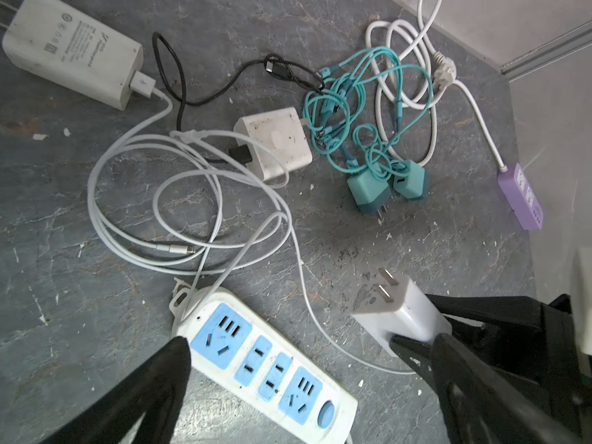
- the white plug near x=399, y=310 horizontal side vs hand: right
- the charger near x=57, y=42 horizontal side vs hand: left
- the power strip near x=244, y=355 horizontal side vs hand: left
- Image vertical correction to aim the fingers at the charger near x=57, y=42: up
